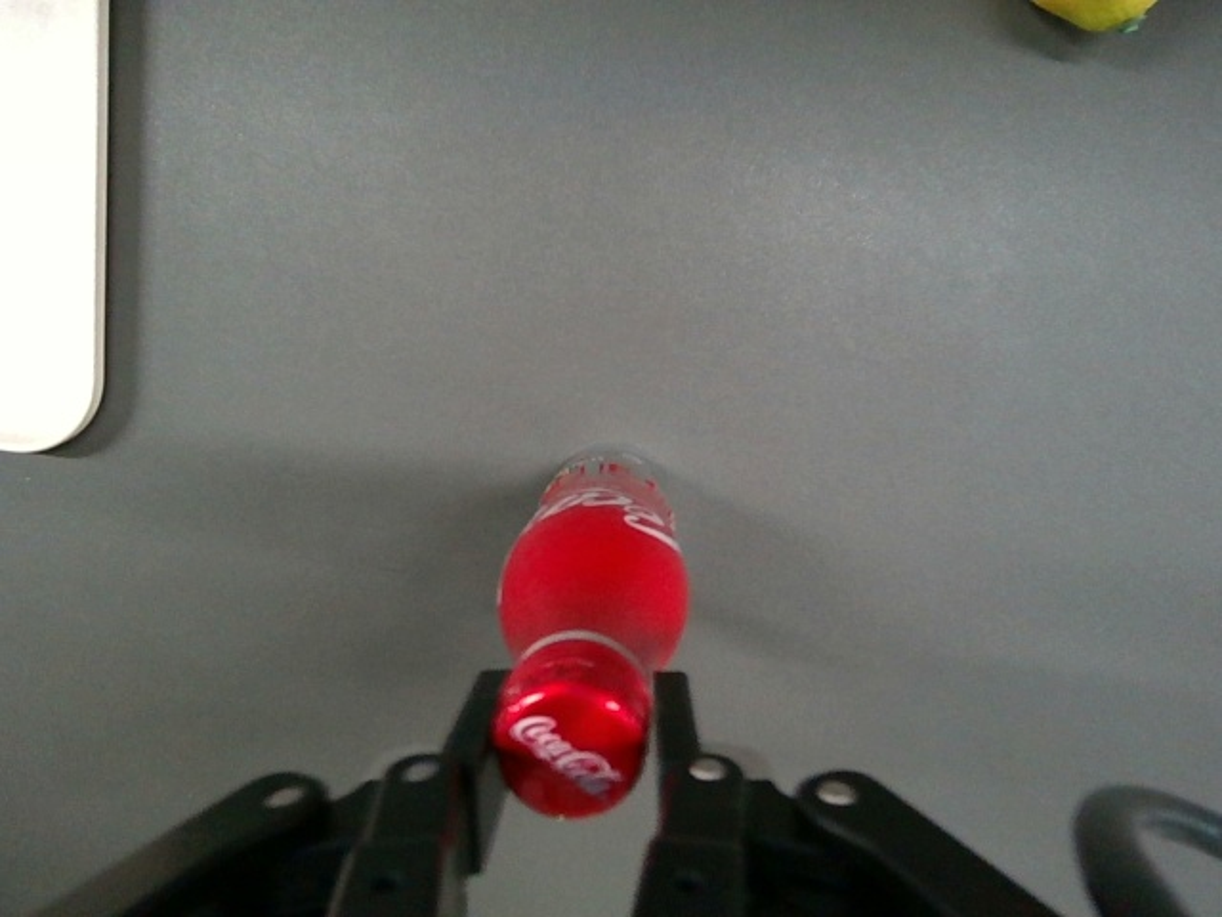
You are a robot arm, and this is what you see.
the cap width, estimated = 2.5 centimetres
